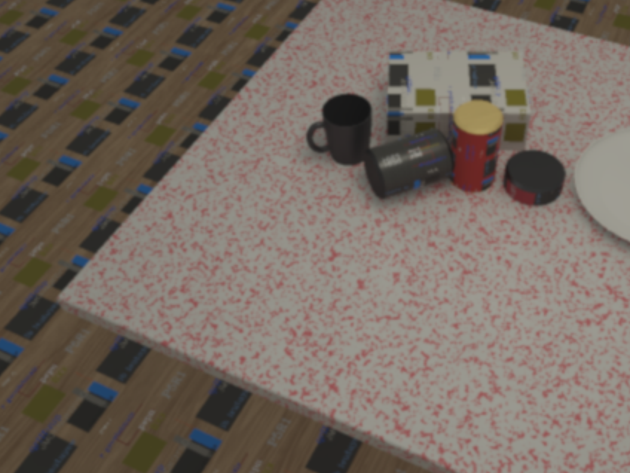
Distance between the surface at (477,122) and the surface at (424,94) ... 14.0 centimeters
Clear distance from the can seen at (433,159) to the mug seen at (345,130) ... 2.1 centimeters
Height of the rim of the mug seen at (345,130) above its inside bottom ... 8.1 centimeters
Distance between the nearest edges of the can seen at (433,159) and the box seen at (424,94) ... 1.1 centimeters
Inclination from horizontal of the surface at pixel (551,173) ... 0 degrees
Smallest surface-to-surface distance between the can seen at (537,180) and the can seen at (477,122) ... 1.2 centimeters
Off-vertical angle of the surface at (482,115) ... 90 degrees
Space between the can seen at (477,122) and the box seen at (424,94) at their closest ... 2.4 centimeters
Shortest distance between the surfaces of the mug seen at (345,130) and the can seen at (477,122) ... 11.9 centimeters
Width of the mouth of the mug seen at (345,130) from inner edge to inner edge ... 7.0 centimeters
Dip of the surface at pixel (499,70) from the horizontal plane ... 0 degrees
